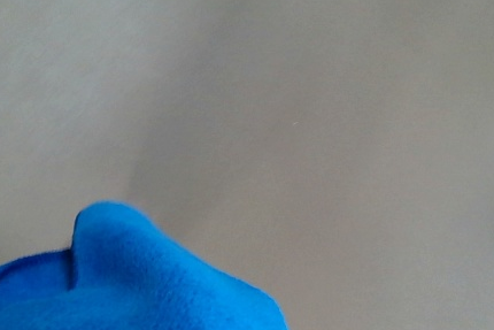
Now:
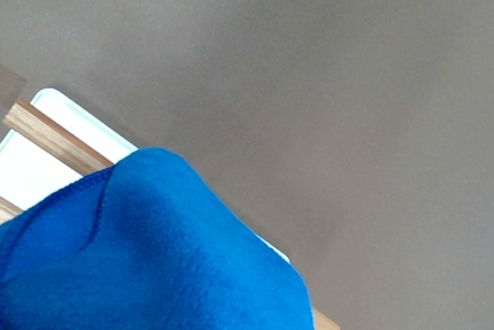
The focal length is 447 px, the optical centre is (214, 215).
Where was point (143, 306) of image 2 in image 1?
moved
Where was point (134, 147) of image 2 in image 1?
out of view
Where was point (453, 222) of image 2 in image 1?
out of view
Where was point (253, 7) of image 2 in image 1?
[108, 192]
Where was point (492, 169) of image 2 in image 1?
[377, 308]
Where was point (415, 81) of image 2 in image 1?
[287, 237]
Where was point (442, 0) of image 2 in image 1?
[308, 159]
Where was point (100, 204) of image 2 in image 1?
moved
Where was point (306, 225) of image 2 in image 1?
out of view
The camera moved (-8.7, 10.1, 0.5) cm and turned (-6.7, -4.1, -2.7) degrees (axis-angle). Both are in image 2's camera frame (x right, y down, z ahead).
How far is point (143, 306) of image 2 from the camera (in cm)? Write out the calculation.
Same point in image 1: it moved, so can't triangulate
Depth by eye: about 11.8 cm
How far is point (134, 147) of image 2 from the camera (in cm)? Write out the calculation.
Same point in image 1: out of view, so can't triangulate
Depth by eye: about 32.8 cm
